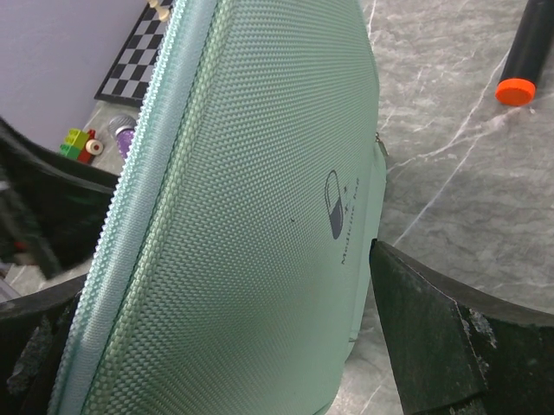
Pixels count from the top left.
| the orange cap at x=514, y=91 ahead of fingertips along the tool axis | 8.3 inches. |
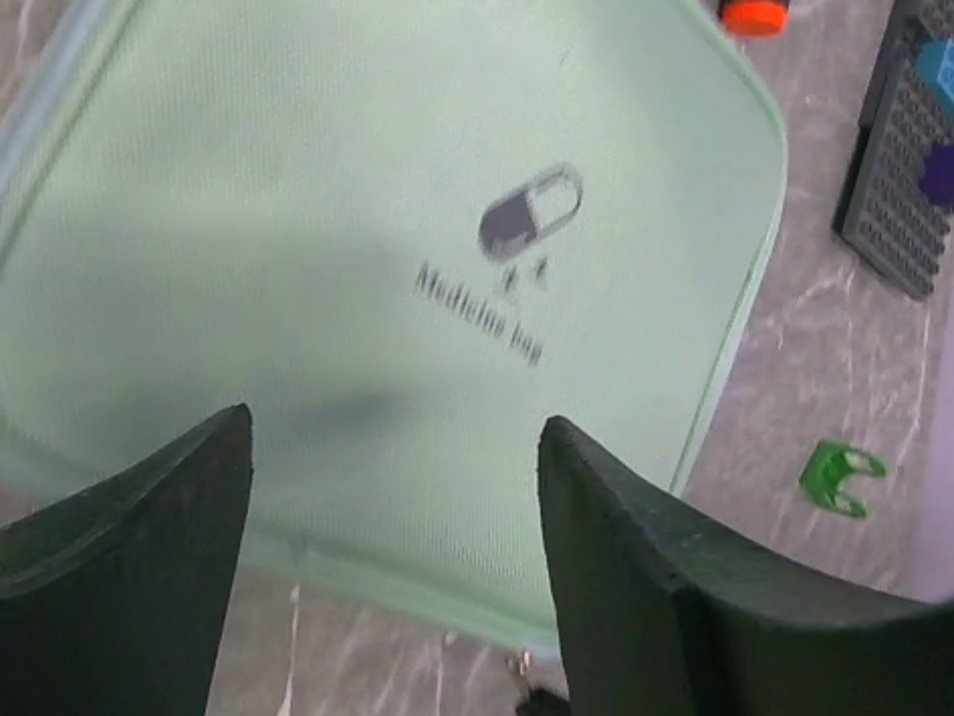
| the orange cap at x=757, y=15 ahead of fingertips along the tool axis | 12.3 inches. |
